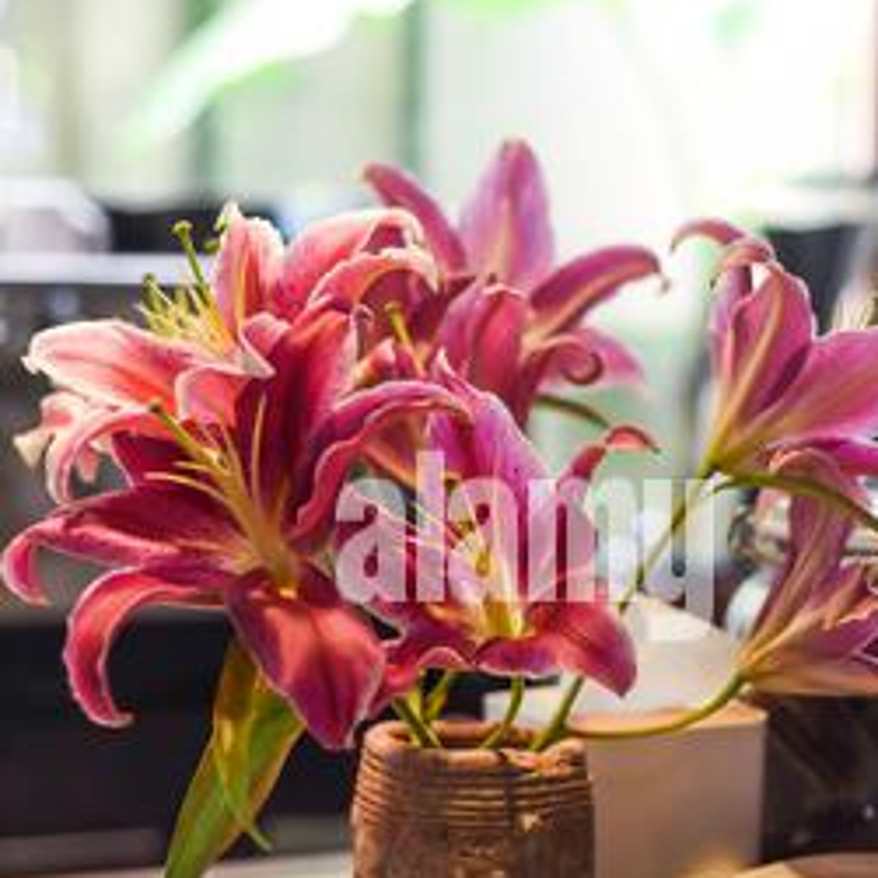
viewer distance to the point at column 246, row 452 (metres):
1.51
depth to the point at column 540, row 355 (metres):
1.75
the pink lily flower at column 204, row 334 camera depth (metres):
1.57
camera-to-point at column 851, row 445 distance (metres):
1.59
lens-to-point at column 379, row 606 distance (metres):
1.53
